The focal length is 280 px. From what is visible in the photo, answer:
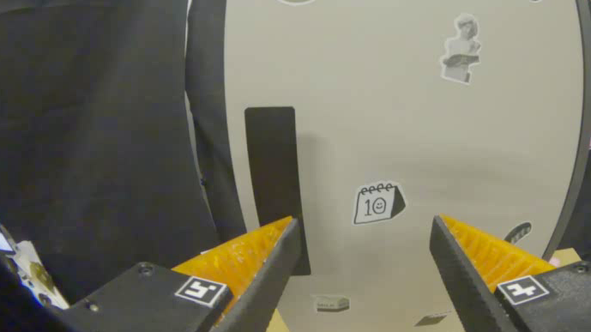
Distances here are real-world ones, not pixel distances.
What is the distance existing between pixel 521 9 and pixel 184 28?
114.7 cm

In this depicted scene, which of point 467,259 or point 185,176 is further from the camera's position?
point 185,176

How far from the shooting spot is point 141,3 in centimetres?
79.0

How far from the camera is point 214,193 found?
45.14 inches

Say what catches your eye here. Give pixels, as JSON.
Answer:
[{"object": "frame you see black cloth", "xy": [85, 101]}]

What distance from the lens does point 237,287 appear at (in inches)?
3.90

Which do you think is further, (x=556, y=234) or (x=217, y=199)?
(x=217, y=199)

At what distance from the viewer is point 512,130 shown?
0.221 metres

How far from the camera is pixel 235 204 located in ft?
3.634

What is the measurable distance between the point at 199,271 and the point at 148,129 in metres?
1.021

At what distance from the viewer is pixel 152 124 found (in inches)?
37.92

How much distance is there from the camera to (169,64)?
3.116ft

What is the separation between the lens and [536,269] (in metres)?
0.072

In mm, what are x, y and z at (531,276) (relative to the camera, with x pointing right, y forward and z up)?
(78, 65, -54)

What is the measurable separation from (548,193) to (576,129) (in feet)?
0.333

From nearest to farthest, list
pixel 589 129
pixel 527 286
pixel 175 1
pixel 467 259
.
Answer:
1. pixel 527 286
2. pixel 467 259
3. pixel 589 129
4. pixel 175 1

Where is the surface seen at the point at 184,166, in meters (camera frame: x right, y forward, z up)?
(-0.459, 1.078, -0.024)

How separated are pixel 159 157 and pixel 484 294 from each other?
111.3cm
